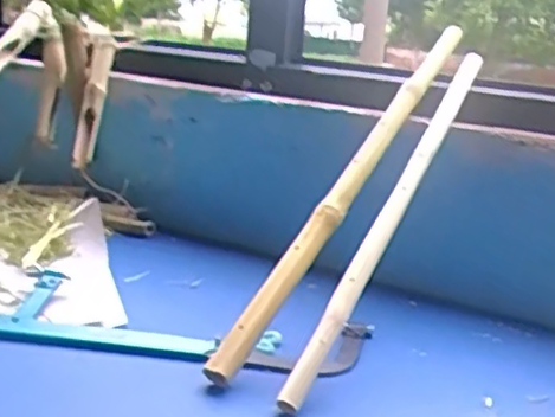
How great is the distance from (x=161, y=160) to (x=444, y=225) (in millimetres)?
371

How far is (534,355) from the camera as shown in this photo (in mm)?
734

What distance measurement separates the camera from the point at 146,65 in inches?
44.33

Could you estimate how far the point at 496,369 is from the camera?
69.2cm

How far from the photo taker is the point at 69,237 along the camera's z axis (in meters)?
0.892

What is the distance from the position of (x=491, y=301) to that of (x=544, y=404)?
20.4 centimetres

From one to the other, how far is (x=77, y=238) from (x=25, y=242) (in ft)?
0.193

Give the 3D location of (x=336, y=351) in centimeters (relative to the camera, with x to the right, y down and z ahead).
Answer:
(5.3, 12.8, 68.0)

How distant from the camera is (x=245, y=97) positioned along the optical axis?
934 millimetres

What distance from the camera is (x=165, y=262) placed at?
90.4cm

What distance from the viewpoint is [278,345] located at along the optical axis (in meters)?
0.702

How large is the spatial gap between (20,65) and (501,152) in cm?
73.4

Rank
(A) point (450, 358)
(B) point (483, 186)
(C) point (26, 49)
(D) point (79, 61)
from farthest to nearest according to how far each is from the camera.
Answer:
1. (C) point (26, 49)
2. (D) point (79, 61)
3. (B) point (483, 186)
4. (A) point (450, 358)

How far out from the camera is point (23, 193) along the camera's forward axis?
1020mm

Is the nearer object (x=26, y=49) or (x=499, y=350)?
(x=499, y=350)

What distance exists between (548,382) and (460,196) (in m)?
0.221

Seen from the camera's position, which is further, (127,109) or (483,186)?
(127,109)

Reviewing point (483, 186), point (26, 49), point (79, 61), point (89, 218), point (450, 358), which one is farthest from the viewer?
point (26, 49)

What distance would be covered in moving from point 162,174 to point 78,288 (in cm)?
24.0

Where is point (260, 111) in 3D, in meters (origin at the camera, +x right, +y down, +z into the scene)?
(-0.021, -0.120, 0.942)

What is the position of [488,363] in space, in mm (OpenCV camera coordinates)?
(195, 143, 702)

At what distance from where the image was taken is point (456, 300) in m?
0.837

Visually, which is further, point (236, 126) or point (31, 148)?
point (31, 148)
